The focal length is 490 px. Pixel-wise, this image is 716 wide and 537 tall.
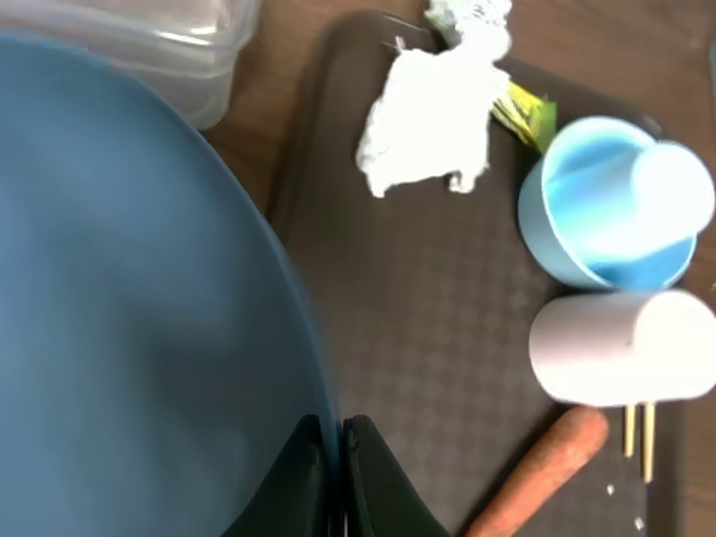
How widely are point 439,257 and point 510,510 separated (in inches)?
6.29

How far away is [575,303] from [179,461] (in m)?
0.27

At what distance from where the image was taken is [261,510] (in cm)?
6.2

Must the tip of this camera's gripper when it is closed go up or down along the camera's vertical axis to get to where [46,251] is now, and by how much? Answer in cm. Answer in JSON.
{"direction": "up", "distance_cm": 3.9}

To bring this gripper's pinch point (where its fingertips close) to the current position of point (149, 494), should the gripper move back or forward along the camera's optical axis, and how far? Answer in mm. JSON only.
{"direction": "forward", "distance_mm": 30}

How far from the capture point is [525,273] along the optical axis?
13.58 inches

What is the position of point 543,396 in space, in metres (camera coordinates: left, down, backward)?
(-0.122, 0.084, -0.327)

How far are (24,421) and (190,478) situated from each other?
0.175ft

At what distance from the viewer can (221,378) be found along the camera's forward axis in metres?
0.12

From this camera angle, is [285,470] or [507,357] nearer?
[285,470]

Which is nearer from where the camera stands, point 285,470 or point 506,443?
point 285,470

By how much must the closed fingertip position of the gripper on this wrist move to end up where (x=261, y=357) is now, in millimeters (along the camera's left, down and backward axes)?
(17, -13, -21)

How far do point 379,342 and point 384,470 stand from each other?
9.15 inches

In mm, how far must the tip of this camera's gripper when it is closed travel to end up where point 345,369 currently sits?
199

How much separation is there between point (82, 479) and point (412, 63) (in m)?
0.28

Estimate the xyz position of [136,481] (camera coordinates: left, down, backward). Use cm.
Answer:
(6.0, 5.7, -12.6)

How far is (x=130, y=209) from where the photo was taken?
123mm

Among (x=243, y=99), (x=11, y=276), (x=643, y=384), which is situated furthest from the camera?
(x=243, y=99)

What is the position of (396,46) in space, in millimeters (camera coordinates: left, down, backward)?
(-27, -163, -358)

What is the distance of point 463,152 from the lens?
12.41 inches

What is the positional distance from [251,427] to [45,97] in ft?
0.31

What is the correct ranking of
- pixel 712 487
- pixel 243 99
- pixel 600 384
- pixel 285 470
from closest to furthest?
pixel 285 470 < pixel 600 384 < pixel 243 99 < pixel 712 487

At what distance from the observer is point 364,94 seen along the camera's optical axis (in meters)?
0.34

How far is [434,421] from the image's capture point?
30.1cm

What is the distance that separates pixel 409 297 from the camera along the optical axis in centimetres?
31.5

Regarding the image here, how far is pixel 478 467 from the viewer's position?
0.991 feet
